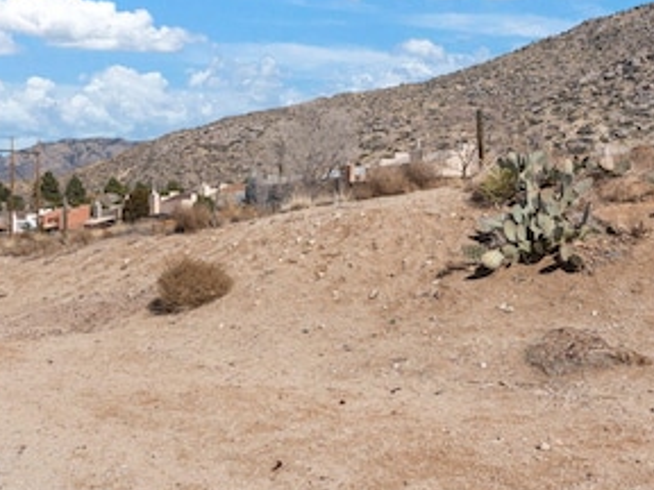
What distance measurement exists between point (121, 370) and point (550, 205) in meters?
6.44

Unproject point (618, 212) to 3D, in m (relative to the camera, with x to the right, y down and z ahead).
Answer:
(4.38, -0.51, 14.00)

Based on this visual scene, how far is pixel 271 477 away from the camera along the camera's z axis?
6.83 metres

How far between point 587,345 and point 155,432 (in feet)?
14.9

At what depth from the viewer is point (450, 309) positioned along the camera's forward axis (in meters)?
12.4

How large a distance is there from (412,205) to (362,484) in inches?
446

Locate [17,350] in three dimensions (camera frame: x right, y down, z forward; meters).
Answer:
(-4.87, 1.65, 14.37)

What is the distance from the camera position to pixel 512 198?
15961mm

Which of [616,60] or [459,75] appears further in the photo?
[459,75]

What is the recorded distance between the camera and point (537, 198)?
13764 millimetres

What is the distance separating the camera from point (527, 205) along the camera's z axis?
44.7 feet

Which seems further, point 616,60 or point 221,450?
point 616,60

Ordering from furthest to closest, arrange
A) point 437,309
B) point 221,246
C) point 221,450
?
point 221,246
point 437,309
point 221,450

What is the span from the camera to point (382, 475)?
670cm

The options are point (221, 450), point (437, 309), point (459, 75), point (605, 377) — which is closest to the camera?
point (221, 450)

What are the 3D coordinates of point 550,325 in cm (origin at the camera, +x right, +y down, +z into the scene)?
(265, 95, 1110)

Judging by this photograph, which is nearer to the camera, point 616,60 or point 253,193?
point 253,193

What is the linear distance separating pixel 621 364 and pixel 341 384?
292 centimetres

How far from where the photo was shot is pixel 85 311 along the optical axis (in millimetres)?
17220

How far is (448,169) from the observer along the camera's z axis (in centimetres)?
2577

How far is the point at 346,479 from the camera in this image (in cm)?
665

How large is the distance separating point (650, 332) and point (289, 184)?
786 inches

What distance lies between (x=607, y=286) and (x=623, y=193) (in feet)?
11.4
